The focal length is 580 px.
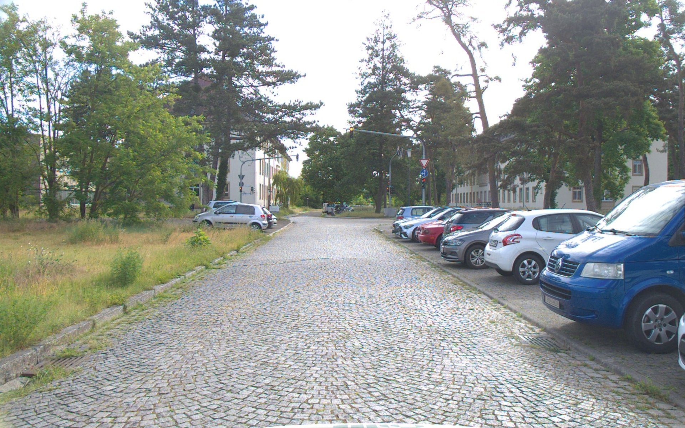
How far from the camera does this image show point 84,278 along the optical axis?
380 inches

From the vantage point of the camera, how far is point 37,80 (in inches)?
1067

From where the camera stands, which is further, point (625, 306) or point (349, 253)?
point (349, 253)

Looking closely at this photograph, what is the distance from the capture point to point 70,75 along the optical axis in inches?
1145

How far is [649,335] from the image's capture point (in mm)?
6451

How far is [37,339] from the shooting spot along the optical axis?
20.6ft

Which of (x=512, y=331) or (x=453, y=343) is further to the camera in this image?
(x=512, y=331)

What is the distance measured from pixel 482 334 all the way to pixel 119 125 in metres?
22.4

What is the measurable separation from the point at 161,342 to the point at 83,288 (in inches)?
116

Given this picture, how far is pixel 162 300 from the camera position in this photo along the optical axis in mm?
9841

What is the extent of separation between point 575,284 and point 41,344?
6098 mm

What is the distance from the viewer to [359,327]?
7250mm

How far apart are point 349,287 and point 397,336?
3784mm

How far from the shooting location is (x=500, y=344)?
6730mm

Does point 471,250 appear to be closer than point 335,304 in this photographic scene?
No

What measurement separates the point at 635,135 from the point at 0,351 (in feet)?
135

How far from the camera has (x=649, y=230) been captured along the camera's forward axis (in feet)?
22.1

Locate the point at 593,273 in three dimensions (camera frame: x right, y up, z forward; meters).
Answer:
(2.91, -0.71, 6.81)

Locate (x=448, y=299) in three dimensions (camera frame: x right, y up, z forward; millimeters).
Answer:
(1691, -1427, 9729)

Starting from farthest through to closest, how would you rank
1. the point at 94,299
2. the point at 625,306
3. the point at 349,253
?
the point at 349,253
the point at 94,299
the point at 625,306

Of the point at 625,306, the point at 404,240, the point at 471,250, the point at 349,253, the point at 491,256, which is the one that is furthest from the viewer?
the point at 404,240

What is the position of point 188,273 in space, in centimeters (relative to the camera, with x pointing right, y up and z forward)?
(-355, -133, 1281)

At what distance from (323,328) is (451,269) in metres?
7.89
